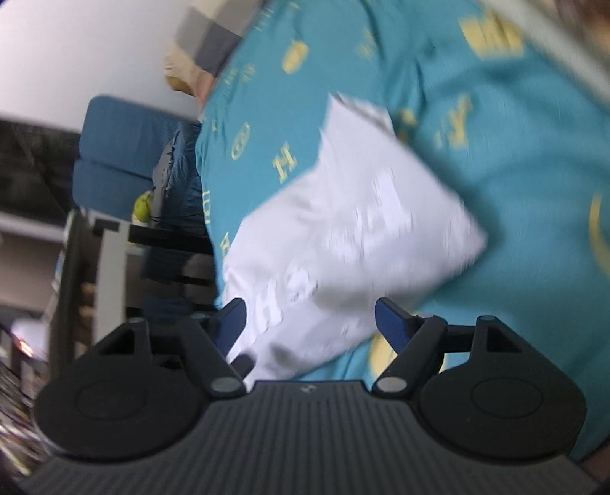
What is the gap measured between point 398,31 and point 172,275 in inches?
60.88

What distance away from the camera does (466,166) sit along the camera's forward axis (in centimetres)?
18.0

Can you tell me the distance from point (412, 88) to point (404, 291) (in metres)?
0.185

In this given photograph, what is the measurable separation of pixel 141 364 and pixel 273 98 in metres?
0.494

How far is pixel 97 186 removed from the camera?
123.3 centimetres

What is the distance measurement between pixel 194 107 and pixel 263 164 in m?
1.060

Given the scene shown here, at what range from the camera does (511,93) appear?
0.513ft

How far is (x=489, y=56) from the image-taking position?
0.553 feet

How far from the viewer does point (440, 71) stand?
20.5cm

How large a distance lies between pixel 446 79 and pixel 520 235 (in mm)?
149

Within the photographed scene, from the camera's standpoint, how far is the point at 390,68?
0.260m

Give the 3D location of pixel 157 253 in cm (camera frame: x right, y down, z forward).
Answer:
(-75.5, 7.3, 124.9)

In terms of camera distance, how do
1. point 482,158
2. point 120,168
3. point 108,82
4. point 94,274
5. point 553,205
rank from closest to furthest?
point 553,205
point 482,158
point 94,274
point 108,82
point 120,168

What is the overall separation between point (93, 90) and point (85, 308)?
104.2cm

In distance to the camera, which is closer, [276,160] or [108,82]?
[276,160]

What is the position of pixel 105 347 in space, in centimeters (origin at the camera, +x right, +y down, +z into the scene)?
(-6.0, 3.2, 6.3)

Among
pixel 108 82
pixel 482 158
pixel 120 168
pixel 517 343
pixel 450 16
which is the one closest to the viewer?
pixel 517 343

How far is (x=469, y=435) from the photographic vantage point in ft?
0.127

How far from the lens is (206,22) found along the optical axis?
2.353 ft

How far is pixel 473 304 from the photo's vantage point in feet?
0.530

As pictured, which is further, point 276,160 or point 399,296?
point 276,160

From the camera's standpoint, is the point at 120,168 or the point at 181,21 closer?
the point at 181,21

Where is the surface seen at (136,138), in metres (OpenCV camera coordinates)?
(-0.876, -0.501, 1.165)
